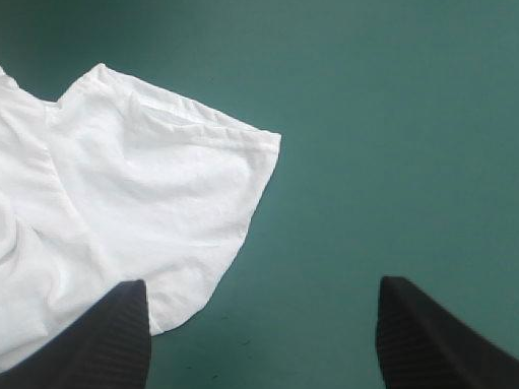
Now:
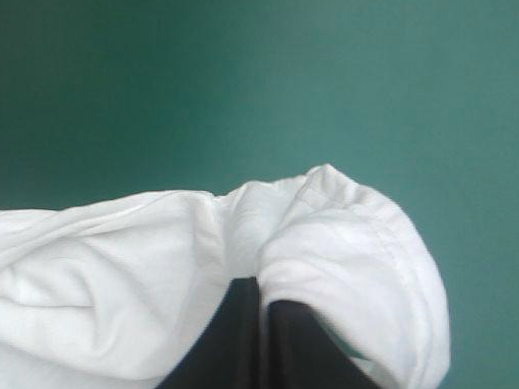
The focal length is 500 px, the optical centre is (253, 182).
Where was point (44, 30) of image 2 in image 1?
out of view
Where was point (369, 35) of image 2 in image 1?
out of view
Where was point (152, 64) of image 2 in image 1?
out of view
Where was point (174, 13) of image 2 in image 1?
out of view
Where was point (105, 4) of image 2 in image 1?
out of view
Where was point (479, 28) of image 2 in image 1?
out of view
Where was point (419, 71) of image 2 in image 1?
out of view
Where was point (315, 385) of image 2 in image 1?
on the gripper
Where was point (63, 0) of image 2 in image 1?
out of view
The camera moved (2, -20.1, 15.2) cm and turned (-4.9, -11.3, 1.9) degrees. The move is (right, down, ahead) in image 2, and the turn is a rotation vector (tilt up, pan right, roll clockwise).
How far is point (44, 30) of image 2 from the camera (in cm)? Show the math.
In image 1: out of view, so can't triangulate
Depth ≈ 31.5 cm
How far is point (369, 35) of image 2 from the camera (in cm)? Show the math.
In image 1: out of view, so can't triangulate
Depth ≈ 29.7 cm
